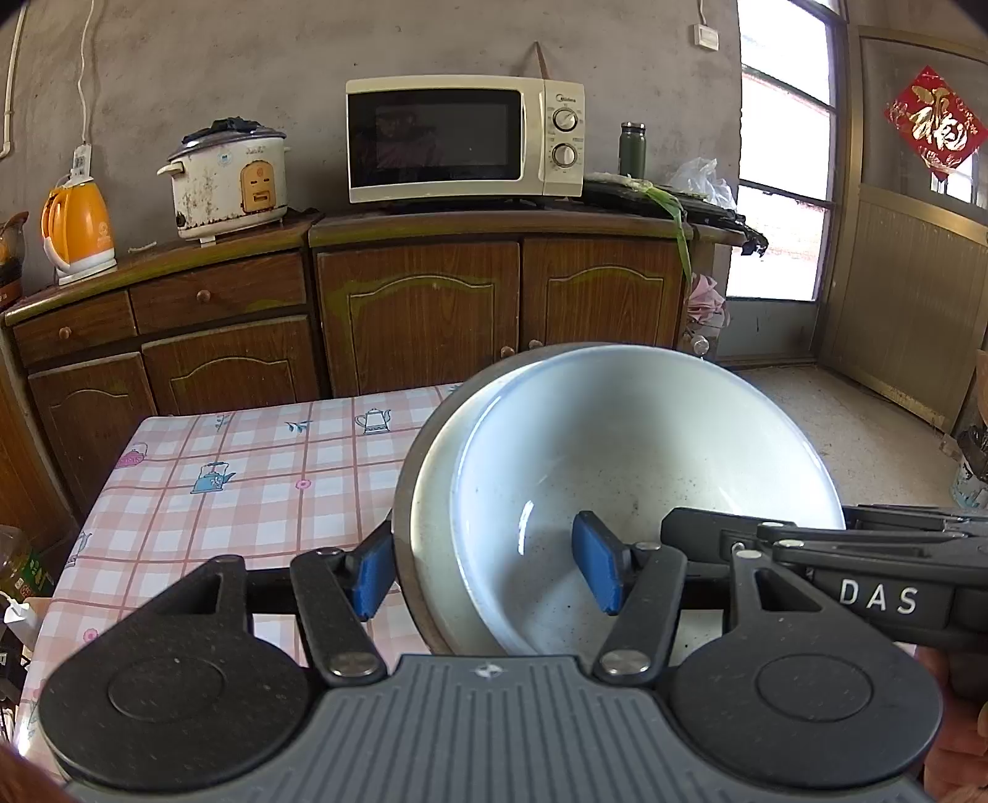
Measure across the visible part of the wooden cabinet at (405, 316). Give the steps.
True size ≈ 35.4 cm
Edge pixels: (323, 325), (518, 305)
Size in pixels = √((518 − 323)² + (325 − 305)²) = 196 px
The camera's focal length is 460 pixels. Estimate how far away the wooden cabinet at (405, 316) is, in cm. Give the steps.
Depth = focal length × true size ÷ size in pixels = 460 × 35.4 ÷ 196 = 83.1 cm
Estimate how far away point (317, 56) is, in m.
0.842
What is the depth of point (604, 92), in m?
1.048
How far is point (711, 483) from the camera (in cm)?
15.6
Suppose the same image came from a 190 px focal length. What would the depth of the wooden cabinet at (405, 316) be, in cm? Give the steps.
Depth = focal length × true size ÷ size in pixels = 190 × 35.4 ÷ 196 = 34.3 cm
